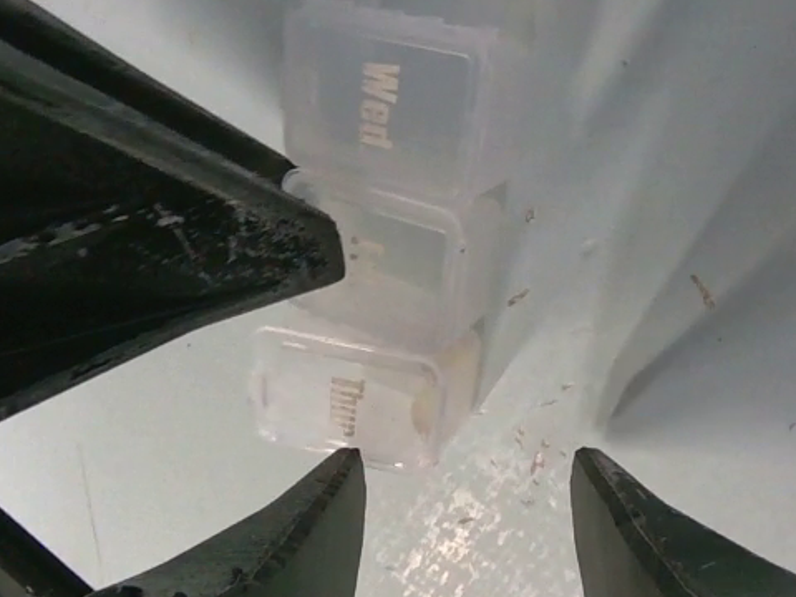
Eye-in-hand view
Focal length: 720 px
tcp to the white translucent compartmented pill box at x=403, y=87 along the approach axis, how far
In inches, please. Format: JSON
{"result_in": 1.5}
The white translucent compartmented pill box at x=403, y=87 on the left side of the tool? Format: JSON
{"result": true}
